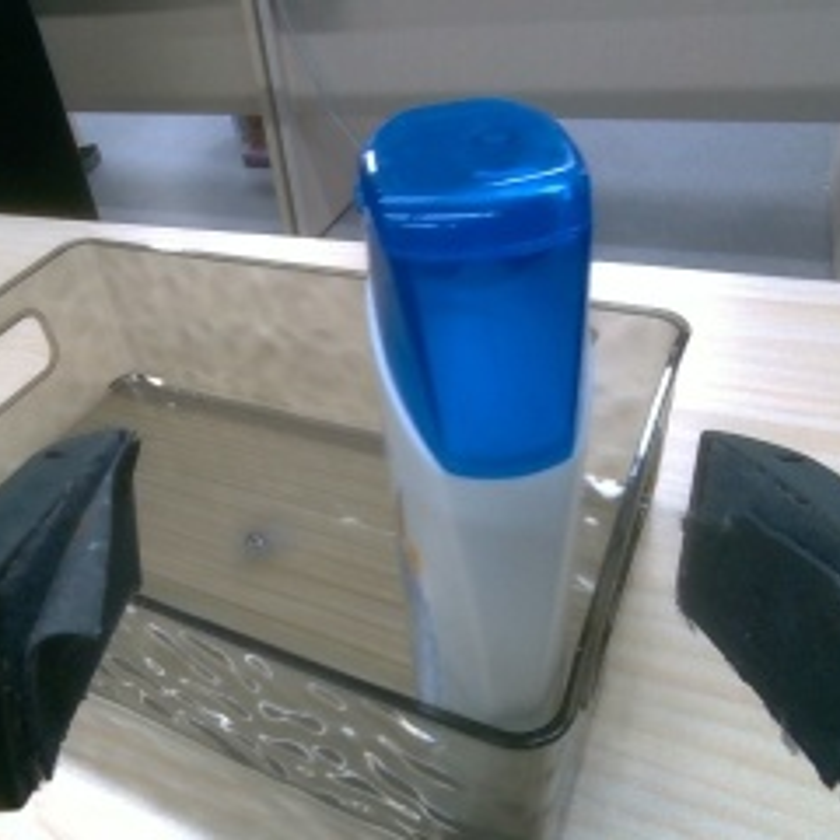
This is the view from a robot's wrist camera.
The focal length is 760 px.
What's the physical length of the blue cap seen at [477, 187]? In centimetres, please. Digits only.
5.8
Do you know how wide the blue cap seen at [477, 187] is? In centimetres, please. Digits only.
3.0
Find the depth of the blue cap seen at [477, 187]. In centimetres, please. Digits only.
10.1
